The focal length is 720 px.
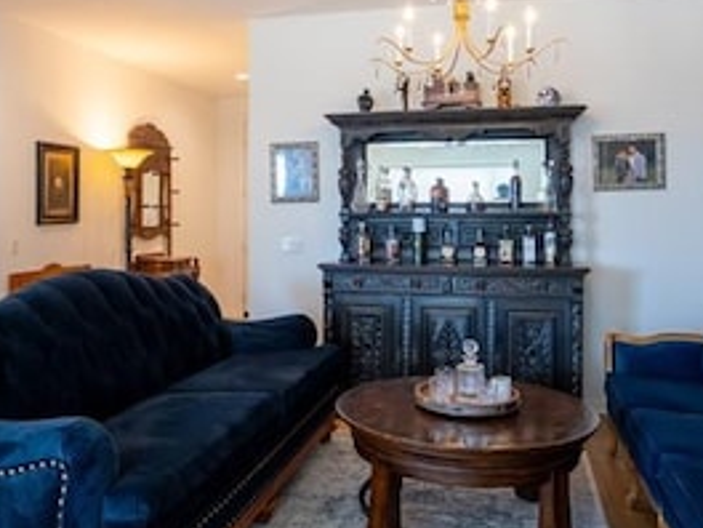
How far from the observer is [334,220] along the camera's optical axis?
5.31m

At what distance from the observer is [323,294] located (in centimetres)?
522

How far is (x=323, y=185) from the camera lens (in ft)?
17.3

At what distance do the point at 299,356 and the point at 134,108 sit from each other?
12.9ft

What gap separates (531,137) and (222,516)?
3293 mm

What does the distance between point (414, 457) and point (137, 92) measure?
543 cm

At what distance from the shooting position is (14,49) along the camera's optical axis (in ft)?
16.8

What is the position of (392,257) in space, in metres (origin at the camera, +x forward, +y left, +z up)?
(5.06, -0.28, 0.06)

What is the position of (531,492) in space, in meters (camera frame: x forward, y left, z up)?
(3.44, -0.82, -1.03)

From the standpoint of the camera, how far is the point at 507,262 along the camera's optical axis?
4.86 meters

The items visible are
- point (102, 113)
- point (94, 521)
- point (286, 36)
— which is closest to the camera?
point (94, 521)

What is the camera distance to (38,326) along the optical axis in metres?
2.87

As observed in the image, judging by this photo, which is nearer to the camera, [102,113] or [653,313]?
[653,313]

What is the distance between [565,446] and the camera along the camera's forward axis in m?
2.69

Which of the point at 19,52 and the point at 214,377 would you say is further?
the point at 19,52

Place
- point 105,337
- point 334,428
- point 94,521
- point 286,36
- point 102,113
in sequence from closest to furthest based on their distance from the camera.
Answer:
point 94,521 → point 105,337 → point 334,428 → point 286,36 → point 102,113

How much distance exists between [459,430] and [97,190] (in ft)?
15.1

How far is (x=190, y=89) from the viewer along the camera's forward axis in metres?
8.23

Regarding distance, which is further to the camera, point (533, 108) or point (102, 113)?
point (102, 113)

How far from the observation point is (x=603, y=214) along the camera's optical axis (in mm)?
4946

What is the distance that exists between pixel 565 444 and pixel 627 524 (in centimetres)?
87

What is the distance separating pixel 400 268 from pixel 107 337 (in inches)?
82.7

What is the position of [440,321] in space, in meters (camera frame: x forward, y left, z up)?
(4.75, -0.57, -0.36)
